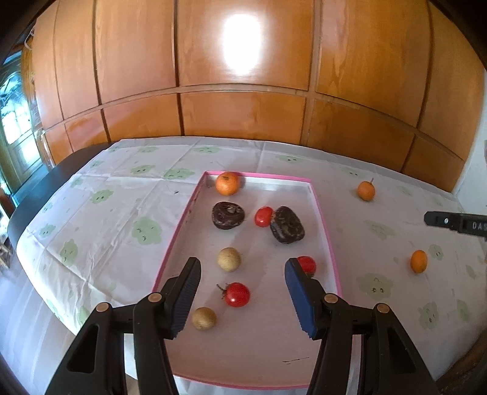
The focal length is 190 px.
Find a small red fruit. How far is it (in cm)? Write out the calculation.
Location: (236, 294)
Endpoints: (222, 296), (250, 292)
Span in the image = √((250 − 222)² + (296 − 292)²) = 28 px
Physical span ≈ 2.7 cm
Depth = focal length × physical span ÷ span in the image = 190 × 2.7 ÷ 28 = 18.3 cm
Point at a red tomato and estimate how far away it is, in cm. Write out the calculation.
Location: (262, 217)
Endpoints: (260, 226), (266, 206)
Span in the image = √((266 − 260)² + (226 − 206)²) = 21 px
Physical span ≈ 2.9 cm
Depth = focal length × physical span ÷ span in the image = 190 × 2.9 ÷ 21 = 26.2 cm
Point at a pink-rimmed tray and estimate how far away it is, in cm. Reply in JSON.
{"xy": [257, 346], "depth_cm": 14.8}
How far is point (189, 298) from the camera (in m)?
0.088
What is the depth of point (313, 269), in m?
0.193
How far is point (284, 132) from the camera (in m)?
0.497
